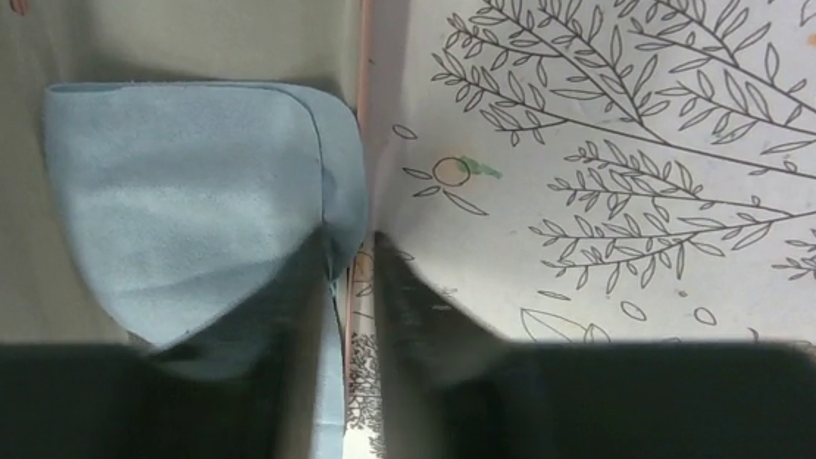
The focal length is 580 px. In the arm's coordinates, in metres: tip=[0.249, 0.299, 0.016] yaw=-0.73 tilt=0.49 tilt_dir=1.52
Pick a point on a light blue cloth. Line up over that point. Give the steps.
Light blue cloth: at (190, 186)
Spot straight below the gripper: (344, 248)
Error right in the picture ~ -0.031 m
Error up in the picture ~ 0.024 m
Picture right, in the arm's axes = (cos(yaw), sin(yaw)) = (cos(-0.73), sin(-0.73)) = (0.745, -0.667)
Picture up, in the arm's axes = (-sin(yaw), cos(yaw)) = (0.667, 0.745)
Move = error right * picture right + error up * picture up = -0.031 * (0.745, -0.667) + 0.024 * (0.667, 0.745) = (-0.007, 0.039) m
New position = tip + move = (0.249, 0.299) + (-0.007, 0.039) = (0.242, 0.338) m
Length of the move = sqrt((-0.007)**2 + 0.039**2) = 0.040 m
Lined up before moving (within 0.02 m)? 0.040 >= 0.02, so no
